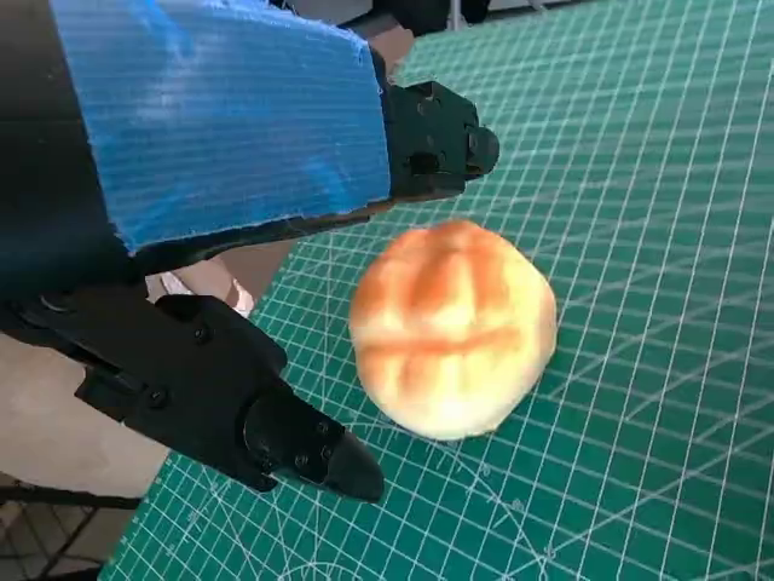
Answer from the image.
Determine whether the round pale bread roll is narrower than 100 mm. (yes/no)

yes

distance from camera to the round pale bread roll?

roughly 153 mm

